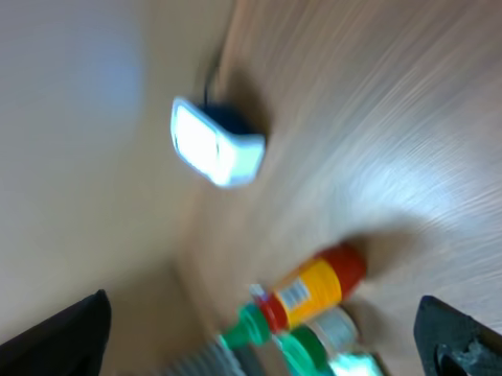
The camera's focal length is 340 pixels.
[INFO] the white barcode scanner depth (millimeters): 462
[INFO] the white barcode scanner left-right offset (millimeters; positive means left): +60
